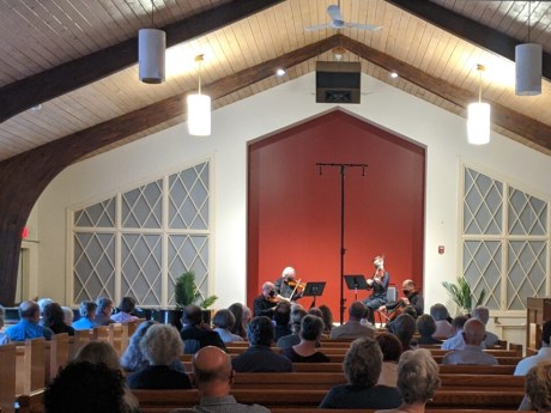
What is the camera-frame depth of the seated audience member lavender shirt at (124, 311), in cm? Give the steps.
Opposite edges: (110, 317), (138, 317)
Actual span parallel to the image plane ≈ 29.8 cm
Apparent span = 138 − 110 = 28 px
Focal length ≈ 870 px
Depth = focal length × actual span / apparent span = 870 × 29.8 / 28 = 925.9 cm
